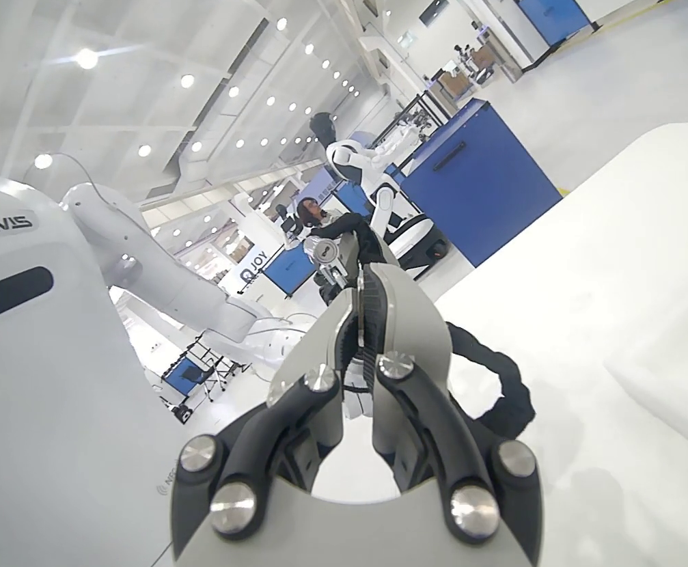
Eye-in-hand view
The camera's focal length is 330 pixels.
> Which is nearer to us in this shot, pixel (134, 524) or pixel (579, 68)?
pixel (134, 524)
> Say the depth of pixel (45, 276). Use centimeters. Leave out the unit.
29.2
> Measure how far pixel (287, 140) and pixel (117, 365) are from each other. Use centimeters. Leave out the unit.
648.4
